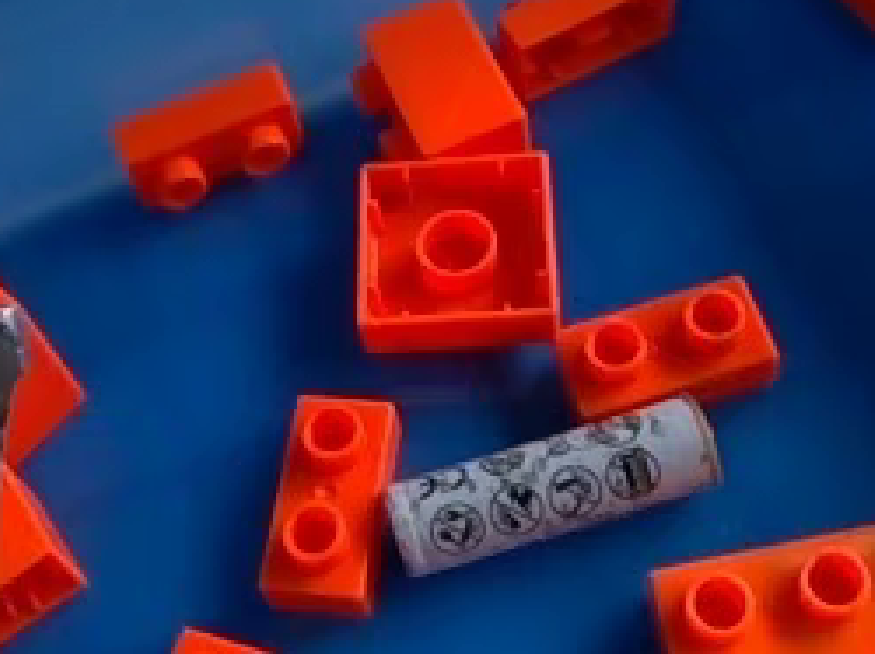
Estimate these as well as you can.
Query: How long is the batteries? Answer in a sentence.
Result: The estimate for the length of the batteries is 0.046 meters.
Query: Hey, how wide's the batteries? Answer in a sentence.
Result: The breadth of the batteries is about 0.013 meters.
Query: Report the depth value at the batteries. Answer in a sentence.
Result: Seen from the camera, the batteries lies at a depth of 0.190 meters.
